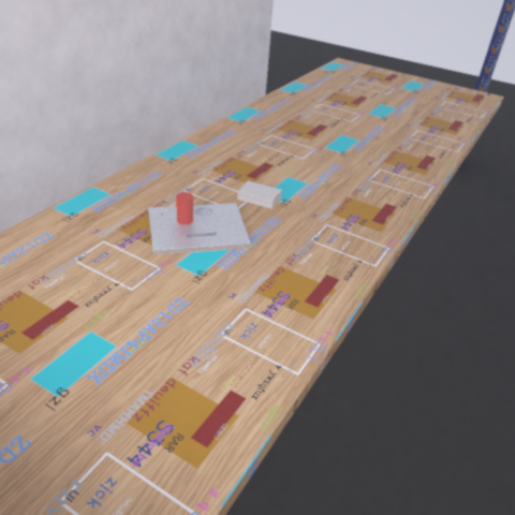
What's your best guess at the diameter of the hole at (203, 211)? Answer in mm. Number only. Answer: 30
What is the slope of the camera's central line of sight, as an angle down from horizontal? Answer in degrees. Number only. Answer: 37
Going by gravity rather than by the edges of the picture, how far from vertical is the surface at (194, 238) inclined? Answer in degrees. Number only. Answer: 86
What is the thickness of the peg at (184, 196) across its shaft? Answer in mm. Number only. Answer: 28
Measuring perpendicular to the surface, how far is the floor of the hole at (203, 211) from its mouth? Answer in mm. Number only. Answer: 4
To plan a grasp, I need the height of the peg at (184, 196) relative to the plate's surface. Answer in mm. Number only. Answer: 45
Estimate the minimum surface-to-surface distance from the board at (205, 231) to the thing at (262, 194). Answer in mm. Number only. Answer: 26
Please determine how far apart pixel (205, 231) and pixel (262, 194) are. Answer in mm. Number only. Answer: 148
